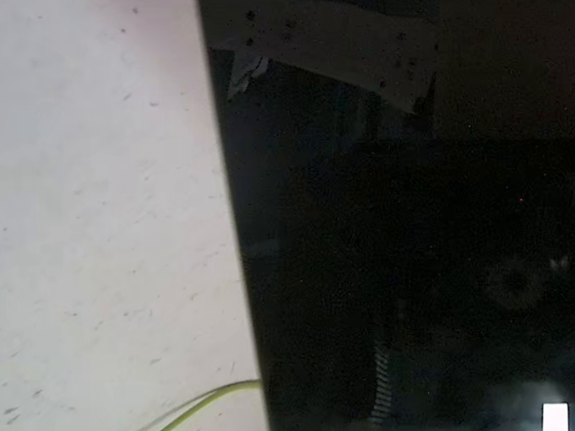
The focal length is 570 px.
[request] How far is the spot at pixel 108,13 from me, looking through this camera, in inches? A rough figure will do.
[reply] ~5 in
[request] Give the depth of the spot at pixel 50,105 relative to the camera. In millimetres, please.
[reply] ~137 mm
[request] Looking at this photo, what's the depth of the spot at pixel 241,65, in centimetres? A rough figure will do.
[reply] ~7 cm
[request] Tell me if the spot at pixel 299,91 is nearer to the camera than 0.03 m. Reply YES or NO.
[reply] NO
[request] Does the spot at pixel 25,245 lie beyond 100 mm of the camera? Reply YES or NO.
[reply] YES
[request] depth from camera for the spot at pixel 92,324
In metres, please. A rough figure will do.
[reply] ~0.19 m
